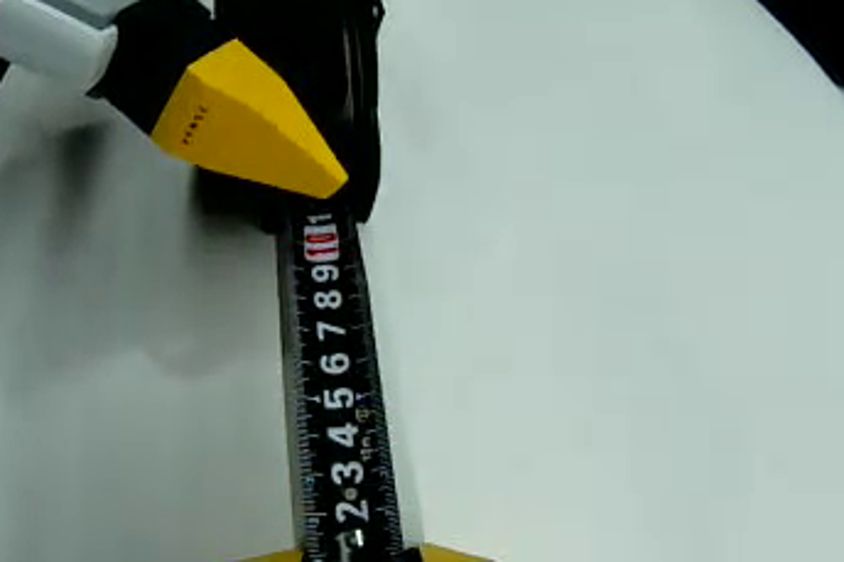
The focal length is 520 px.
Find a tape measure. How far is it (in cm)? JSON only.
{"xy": [352, 546], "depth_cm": 10.5}
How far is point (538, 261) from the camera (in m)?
0.169
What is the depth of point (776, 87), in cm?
21.9
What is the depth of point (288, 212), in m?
0.160
